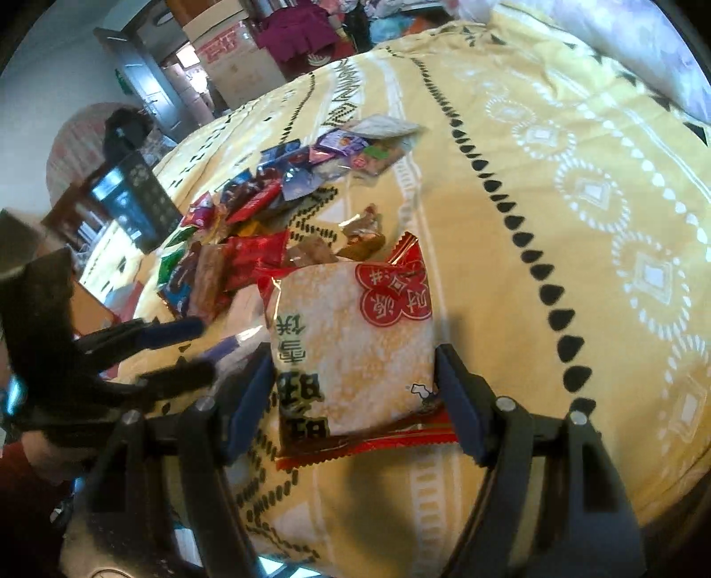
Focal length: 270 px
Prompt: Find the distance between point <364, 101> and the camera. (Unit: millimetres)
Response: The depth is 456 millimetres.

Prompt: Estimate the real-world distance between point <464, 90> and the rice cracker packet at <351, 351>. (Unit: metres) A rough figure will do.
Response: Roughly 0.47 metres in a straight line.

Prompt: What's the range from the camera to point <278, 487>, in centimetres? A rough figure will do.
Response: 13 centimetres, roughly.

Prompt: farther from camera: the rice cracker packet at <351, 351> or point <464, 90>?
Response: Point <464, 90> is deeper.

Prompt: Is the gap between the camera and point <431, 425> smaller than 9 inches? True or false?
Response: True

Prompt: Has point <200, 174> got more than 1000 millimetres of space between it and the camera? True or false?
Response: False

